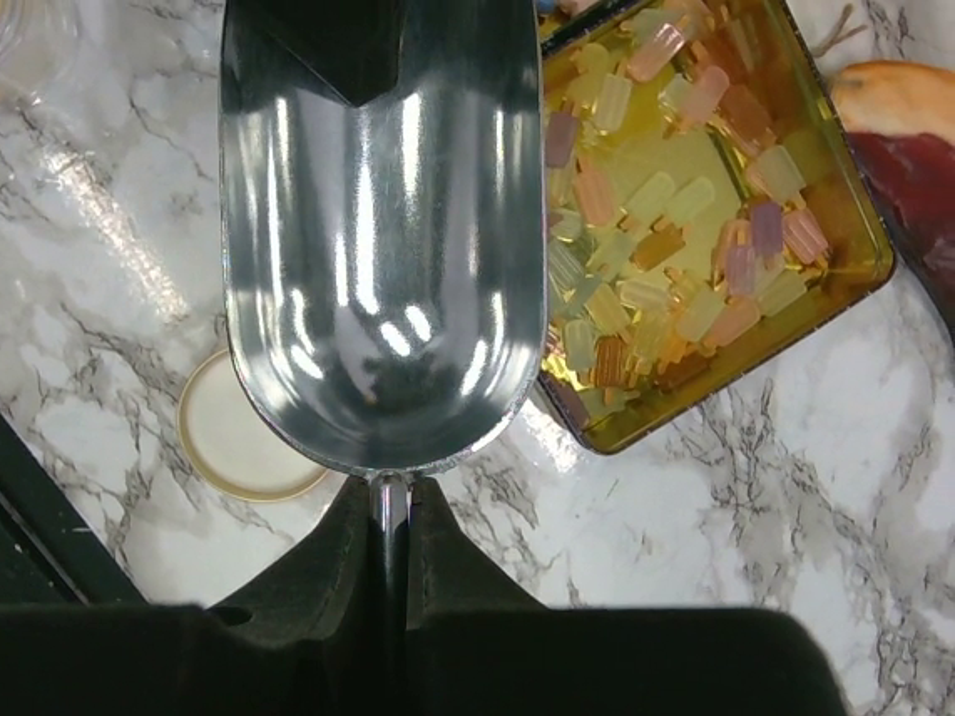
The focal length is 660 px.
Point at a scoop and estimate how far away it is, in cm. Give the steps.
Position in the image: (383, 250)
Edge pixels: (227, 313), (543, 307)
Size in pixels = √((543 − 227)² + (313 − 307)²) = 316 px
Physical size ≈ 5.8 cm
Distance from the camera = focal length × physical size ÷ size in pixels = 660 × 5.8 ÷ 316 = 12.1 cm
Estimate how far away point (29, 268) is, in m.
0.327
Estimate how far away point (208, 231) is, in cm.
33.0
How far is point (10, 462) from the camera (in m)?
0.345
